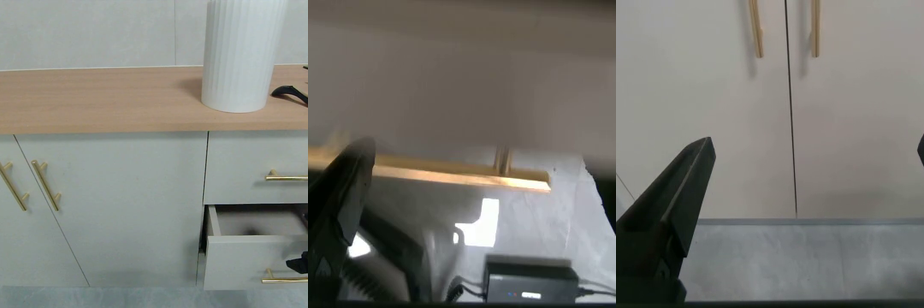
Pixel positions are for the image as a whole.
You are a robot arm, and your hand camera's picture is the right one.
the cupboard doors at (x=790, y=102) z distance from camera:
0.429 meters
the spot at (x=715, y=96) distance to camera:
0.434 meters
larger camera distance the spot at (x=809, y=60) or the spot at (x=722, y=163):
the spot at (x=722, y=163)
